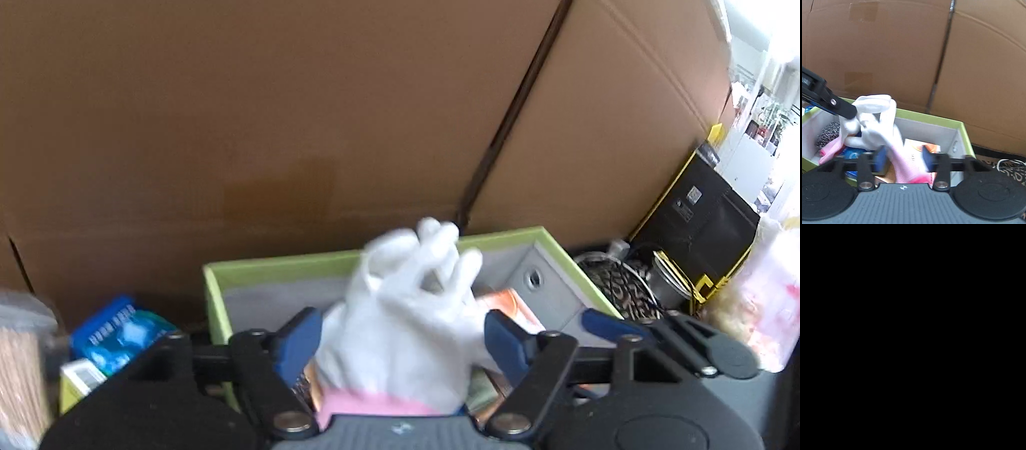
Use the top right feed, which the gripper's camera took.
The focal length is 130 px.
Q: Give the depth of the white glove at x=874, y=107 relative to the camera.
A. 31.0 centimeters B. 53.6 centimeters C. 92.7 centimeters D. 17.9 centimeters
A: D. 17.9 centimeters
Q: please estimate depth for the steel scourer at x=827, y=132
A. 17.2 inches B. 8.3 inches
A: B. 8.3 inches
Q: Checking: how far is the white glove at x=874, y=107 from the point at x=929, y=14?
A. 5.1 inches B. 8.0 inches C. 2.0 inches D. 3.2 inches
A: B. 8.0 inches
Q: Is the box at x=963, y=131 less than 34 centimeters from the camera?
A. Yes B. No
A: A. Yes
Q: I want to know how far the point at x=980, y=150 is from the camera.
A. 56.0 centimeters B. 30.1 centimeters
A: B. 30.1 centimeters
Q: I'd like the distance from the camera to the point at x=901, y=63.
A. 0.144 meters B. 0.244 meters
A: B. 0.244 meters
